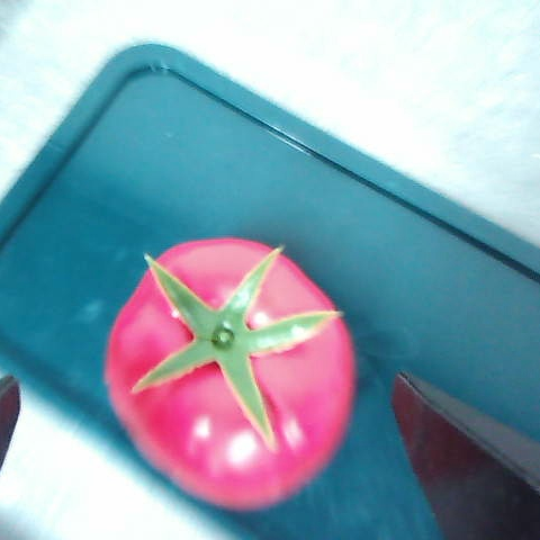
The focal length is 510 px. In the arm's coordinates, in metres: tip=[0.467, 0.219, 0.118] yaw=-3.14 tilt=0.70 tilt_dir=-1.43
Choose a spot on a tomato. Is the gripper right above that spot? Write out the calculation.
Tomato: pixel (231, 368)
Spot straight below the gripper: (214, 394)
Gap right in the picture ≈ 0.005 m
Gap up in the picture ≈ 0.006 m
Picture right, in the arm's axes = (cos(yaw), sin(yaw)) = (cos(-3.14), sin(-3.14)) = (-1.000, -0.002)
Picture up, in the arm's axes = (-sin(yaw), cos(yaw)) = (0.002, -1.000)
Move = gap right * picture right + gap up * picture up = 0.005 * (-1.000, -0.002) + 0.006 * (0.002, -1.000) = (-0.005, -0.006) m
New position = tip + move = (0.467, 0.219) + (-0.005, -0.006) = (0.462, 0.213) m
Distance to move = sqrt((-0.005)^2 + (-0.006)^2) = 0.008 m
Lined up (within 0.02 m)? 0.008 < 0.02, so yes
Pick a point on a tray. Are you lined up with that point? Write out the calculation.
Tray: pixel (446, 297)
Spot straight below the gripper: (214, 394)
Gap right in the picture ≈ 0.087 m
Gap up in the picture ≈ 0.043 m
Picture right, in the arm's axes = (cos(yaw), sin(yaw)) = (cos(-3.14), sin(-3.14)) = (-1.000, -0.002)
Picture up, in the arm's axes = (-sin(yaw), cos(yaw)) = (0.002, -1.000)
Move = gap right * picture right + gap up * picture up = 0.087 * (-1.000, -0.002) + 0.043 * (0.002, -1.000) = (-0.087, -0.043) m
New position = tip + move = (0.467, 0.219) + (-0.087, -0.043) = (0.380, 0.176) m
Distance to move = sqrt((-0.087)^2 + (-0.043)^2) = 0.097 m
Lined up (within 0.02 m)? 0.097 >= 0.02, so no
